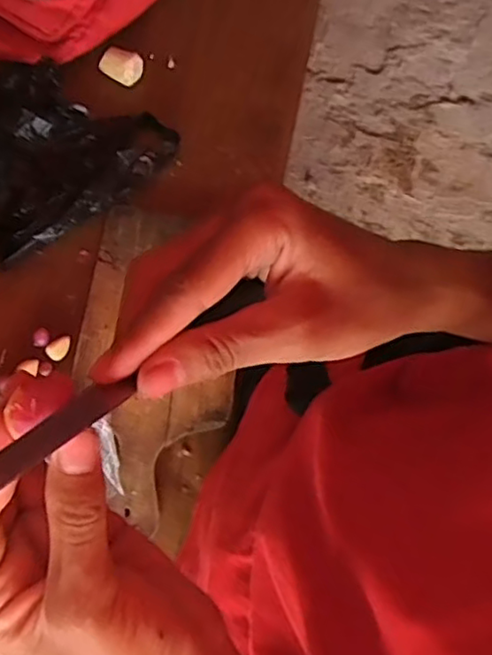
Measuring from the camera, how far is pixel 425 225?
62.11 inches

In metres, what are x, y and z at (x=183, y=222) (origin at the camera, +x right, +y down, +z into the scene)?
(-0.072, -0.121, 0.720)

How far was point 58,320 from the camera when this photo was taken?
0.675 meters

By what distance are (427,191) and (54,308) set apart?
3.845ft

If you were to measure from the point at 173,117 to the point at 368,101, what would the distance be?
1.029m

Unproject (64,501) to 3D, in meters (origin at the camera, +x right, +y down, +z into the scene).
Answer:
(-0.059, 0.057, 0.206)

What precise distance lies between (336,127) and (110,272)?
109.1cm

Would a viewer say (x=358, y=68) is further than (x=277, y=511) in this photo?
Yes

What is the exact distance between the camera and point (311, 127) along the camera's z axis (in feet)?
5.263

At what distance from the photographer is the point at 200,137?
0.750 meters

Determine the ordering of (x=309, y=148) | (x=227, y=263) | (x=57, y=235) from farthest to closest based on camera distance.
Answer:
(x=309, y=148) → (x=57, y=235) → (x=227, y=263)

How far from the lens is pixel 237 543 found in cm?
42.3

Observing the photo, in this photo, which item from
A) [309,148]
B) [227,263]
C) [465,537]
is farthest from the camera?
[309,148]

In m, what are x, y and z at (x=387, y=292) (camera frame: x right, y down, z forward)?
(0.052, -0.014, 0.246)

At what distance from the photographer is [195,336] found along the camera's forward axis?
0.226 metres

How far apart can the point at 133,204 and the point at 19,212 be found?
12.7 cm

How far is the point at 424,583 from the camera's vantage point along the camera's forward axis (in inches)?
9.98

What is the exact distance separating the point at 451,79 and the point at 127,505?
1.489 metres

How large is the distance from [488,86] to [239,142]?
120.6cm

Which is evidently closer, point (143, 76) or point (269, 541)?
point (269, 541)

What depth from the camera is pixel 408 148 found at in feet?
5.295

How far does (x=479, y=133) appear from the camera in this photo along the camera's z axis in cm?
166.0
